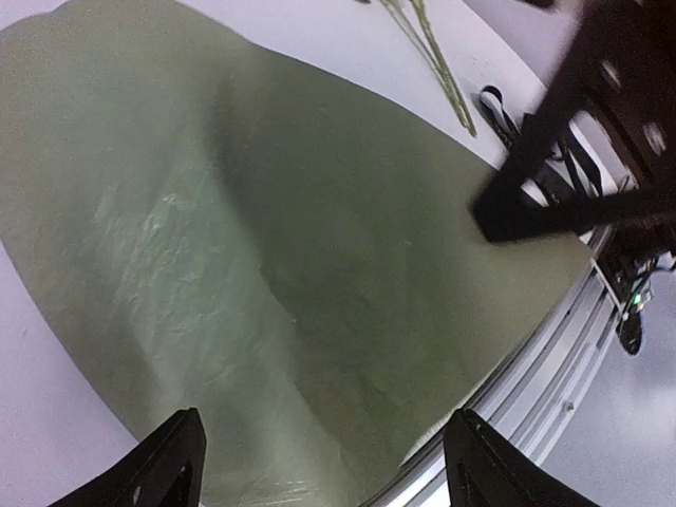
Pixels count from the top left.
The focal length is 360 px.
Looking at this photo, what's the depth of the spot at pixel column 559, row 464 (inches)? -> 9.4
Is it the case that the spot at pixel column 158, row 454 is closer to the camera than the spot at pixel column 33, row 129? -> Yep.
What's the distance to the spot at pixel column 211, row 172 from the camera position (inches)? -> 10.1
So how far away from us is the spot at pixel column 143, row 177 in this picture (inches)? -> 9.4
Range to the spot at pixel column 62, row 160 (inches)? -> 8.7
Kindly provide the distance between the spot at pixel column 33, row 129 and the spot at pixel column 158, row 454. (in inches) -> 11.7
